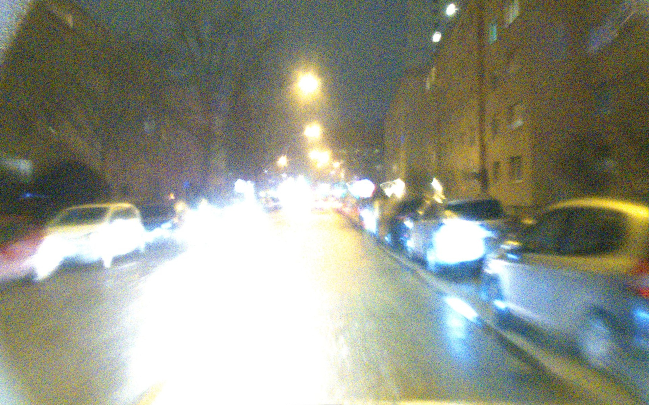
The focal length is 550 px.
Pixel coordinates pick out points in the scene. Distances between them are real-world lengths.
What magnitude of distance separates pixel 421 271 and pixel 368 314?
3.83 m

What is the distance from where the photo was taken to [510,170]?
102ft

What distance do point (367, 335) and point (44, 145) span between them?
118 ft

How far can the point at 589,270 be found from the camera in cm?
471

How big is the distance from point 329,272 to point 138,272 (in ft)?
12.8

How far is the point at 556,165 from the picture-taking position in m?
27.0

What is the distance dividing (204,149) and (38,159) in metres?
16.2

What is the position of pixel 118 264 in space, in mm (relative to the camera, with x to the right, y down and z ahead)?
(-5036, 1497, 13034)

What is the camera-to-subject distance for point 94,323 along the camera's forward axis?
654 cm

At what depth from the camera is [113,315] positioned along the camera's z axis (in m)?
7.02

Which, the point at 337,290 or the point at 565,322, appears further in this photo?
the point at 337,290

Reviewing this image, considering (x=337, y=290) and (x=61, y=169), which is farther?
(x=61, y=169)

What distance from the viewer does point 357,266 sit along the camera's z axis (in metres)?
12.8

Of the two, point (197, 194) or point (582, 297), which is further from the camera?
point (197, 194)

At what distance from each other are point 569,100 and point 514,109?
378 centimetres

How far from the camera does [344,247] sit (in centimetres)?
1804

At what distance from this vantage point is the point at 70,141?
1590 inches

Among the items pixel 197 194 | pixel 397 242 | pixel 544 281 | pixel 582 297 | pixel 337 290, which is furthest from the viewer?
pixel 197 194

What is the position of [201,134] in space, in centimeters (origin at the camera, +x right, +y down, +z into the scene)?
(-1072, -521, 4577)

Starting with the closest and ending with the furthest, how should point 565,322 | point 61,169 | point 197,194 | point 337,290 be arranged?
point 565,322 → point 337,290 → point 61,169 → point 197,194

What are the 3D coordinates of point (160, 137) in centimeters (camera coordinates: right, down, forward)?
(-785, -273, 2537)

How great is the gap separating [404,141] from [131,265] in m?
55.0

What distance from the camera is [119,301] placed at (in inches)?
312
